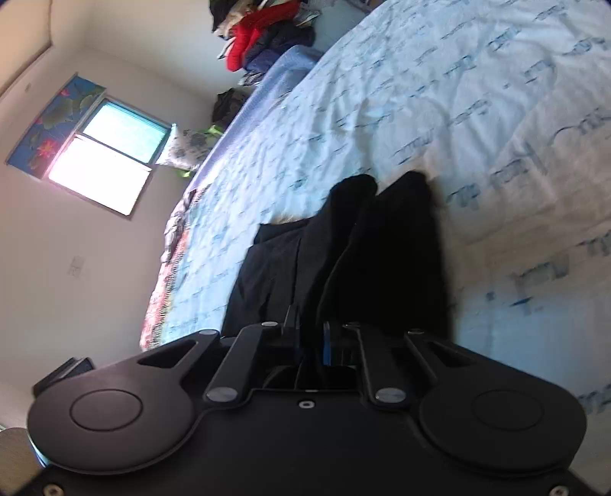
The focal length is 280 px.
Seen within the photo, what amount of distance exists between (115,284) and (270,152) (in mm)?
2233

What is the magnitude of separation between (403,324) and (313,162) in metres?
0.261

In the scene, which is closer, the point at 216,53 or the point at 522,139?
the point at 522,139

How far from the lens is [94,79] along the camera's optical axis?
2.001 meters

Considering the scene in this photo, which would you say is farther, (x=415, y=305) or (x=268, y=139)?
(x=268, y=139)

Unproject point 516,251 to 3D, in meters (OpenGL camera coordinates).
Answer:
(0.109, -0.001, -0.121)

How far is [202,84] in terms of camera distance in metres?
2.586

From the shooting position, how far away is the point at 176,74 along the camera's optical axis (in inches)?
95.98

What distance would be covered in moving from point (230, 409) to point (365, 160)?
0.248 metres

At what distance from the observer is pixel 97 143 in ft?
6.806

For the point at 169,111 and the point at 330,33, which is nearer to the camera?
the point at 330,33

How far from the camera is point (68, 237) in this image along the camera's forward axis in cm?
180.6

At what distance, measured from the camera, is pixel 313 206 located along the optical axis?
12.09 inches

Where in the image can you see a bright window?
[111,157]

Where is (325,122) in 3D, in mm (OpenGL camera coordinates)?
(23, 179, -368)

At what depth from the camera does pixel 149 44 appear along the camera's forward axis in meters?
2.047

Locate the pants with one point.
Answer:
[382,248]

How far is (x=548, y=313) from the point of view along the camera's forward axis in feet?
0.314

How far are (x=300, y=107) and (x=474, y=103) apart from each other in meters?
0.409
